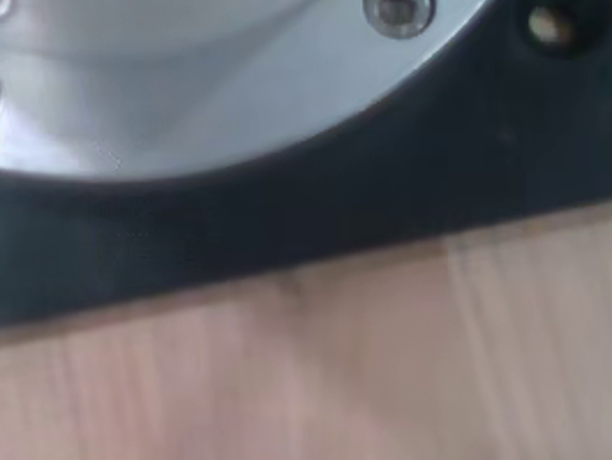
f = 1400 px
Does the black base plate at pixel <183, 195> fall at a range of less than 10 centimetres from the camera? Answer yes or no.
no
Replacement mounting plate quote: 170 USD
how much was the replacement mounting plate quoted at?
It was quoted at 170 USD.
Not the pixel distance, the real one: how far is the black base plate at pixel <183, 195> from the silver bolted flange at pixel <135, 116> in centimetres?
1.4 centimetres
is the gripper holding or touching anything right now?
No gripper is visible in the frame, so I can't see it holding or touching anything.
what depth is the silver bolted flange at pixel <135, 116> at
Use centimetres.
16.5 centimetres
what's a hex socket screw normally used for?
fastening parts together
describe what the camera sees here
A blurry close-up of a round silver metal part with screws on a dark plate, which sits against a pale wood-grain surface.
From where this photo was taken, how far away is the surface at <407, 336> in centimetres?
17.8 centimetres
